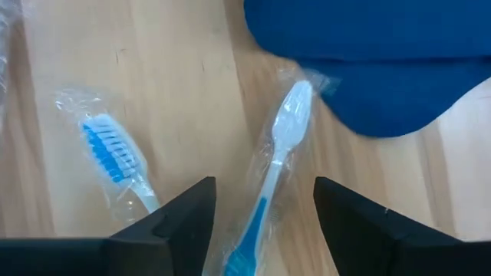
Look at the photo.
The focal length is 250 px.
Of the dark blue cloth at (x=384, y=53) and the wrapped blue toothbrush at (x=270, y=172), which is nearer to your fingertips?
the wrapped blue toothbrush
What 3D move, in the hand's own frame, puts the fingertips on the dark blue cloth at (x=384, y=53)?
right by 6.2 cm / up by 5.4 cm / forward by 4.0 cm
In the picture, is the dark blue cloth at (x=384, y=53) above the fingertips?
yes
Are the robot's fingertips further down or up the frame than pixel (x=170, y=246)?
up
